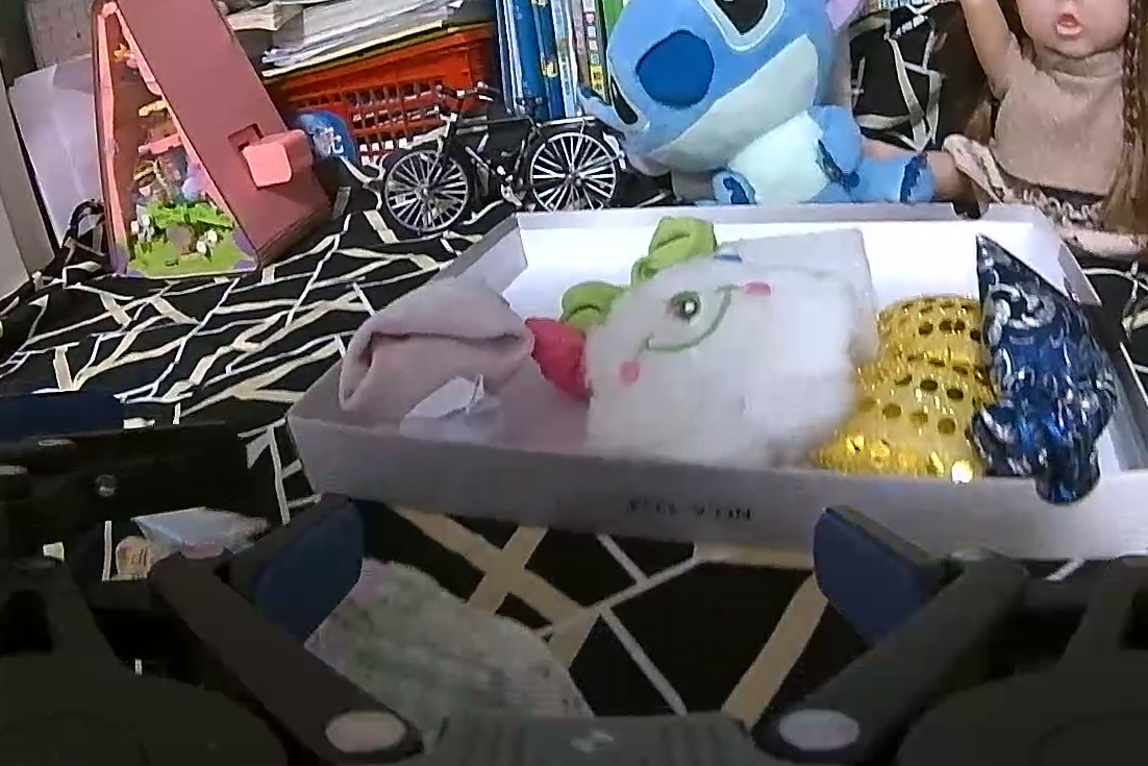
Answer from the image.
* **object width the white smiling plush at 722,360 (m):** 0.087
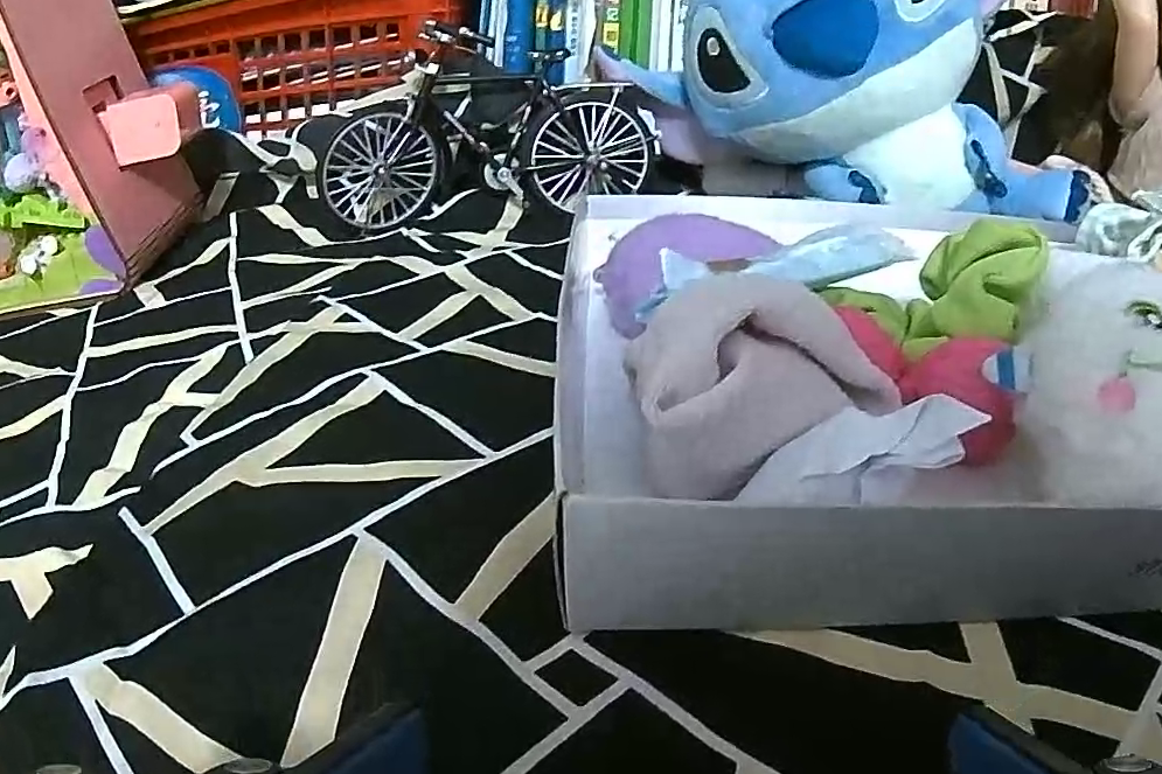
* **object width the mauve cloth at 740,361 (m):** 0.042
